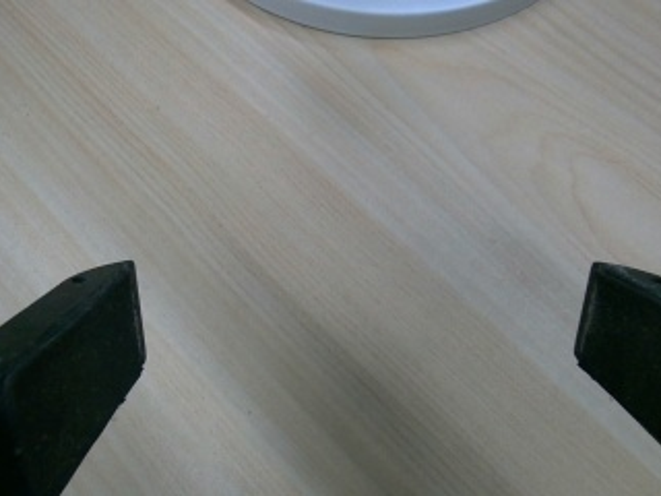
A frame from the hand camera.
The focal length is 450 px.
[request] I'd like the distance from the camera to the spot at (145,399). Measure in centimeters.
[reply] About 14.2 cm from the camera.
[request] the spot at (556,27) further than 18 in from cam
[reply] Nope.
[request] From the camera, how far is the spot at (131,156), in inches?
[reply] About 6.5 in.
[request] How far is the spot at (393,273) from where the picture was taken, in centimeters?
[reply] That's 15.4 cm.
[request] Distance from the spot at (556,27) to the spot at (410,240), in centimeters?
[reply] roughly 10.9 cm
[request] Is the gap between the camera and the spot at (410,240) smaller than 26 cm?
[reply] Yep.
